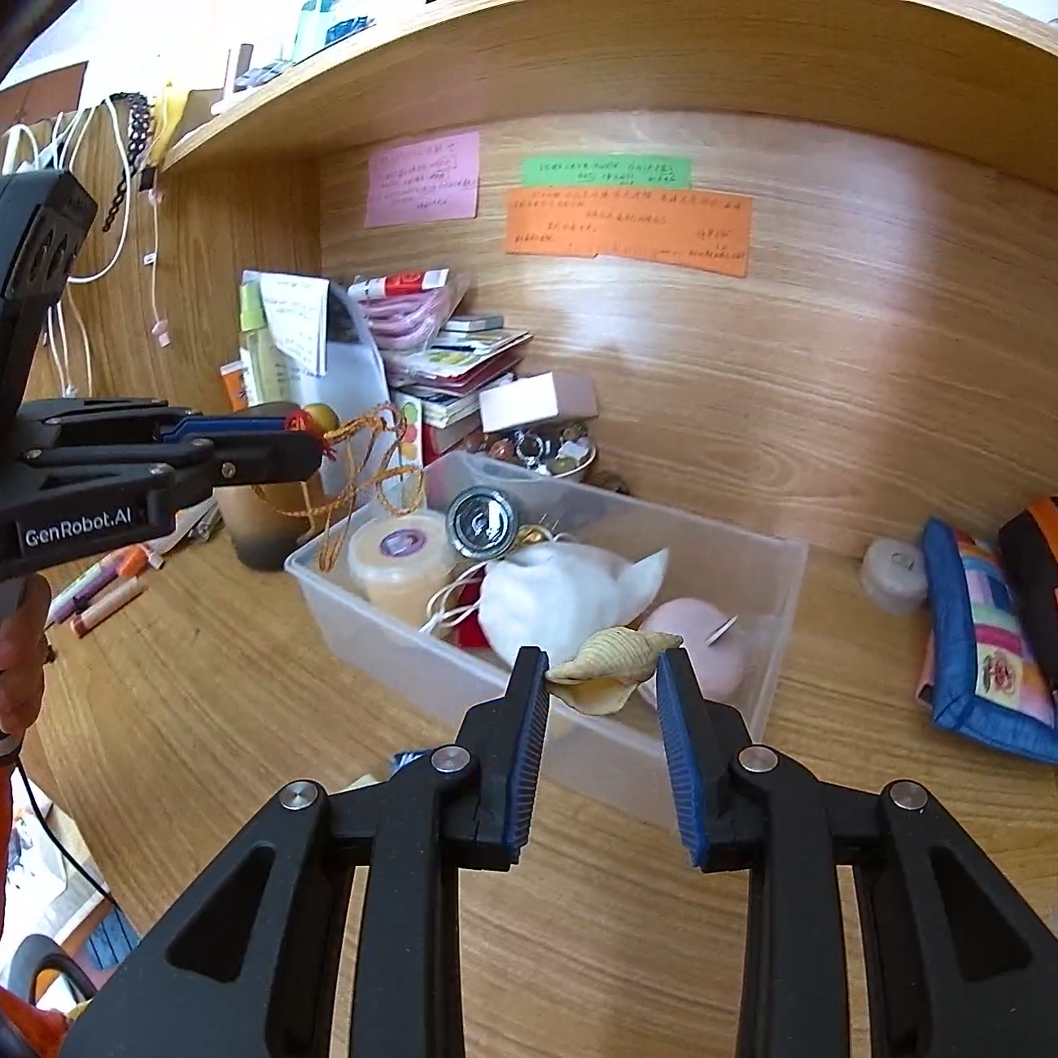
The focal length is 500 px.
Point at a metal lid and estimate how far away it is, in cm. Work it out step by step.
Location: (483, 522)
Edges: (470, 487), (494, 559)
Size in pixels = sqrt((494 - 470)^2 + (559 - 487)^2) = 76 px
True size ≈ 4.2 cm
Distance from the camera = focal length * true size / size in pixels = 500 * 4.2 / 76 = 27.6 cm
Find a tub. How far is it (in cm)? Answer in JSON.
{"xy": [399, 554], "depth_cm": 27.5}
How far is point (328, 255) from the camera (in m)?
0.454
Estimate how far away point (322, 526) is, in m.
0.337
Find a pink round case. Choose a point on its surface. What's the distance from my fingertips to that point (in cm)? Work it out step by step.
Where the fingertips would meet: pixel (602, 679), depth ≈ 12.9 cm
Pink round case: pixel (700, 636), depth ≈ 24.9 cm
Forward = object depth - fingertip depth = 24.9 - 12.9 = 12.0 cm
Right of the fingertips ≈ 5.1 cm
Down from the fingertips ≈ 1.2 cm
Total distance = sqrt(forward^2 + right^2 + down^2) = sqrt(12.0^2 + 5.1^2 + 1.2^2) = 13.1 cm
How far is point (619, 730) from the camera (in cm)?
17.9
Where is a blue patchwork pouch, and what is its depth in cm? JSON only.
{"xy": [989, 652], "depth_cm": 22.4}
